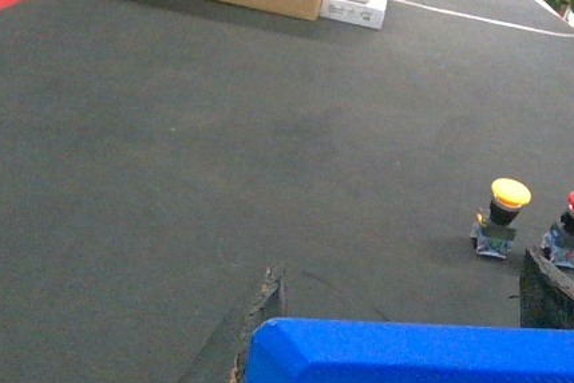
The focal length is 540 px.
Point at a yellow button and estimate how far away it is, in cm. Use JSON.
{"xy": [509, 190], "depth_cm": 52.6}
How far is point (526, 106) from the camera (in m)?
0.978
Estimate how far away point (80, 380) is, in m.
0.362
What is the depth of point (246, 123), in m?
0.710
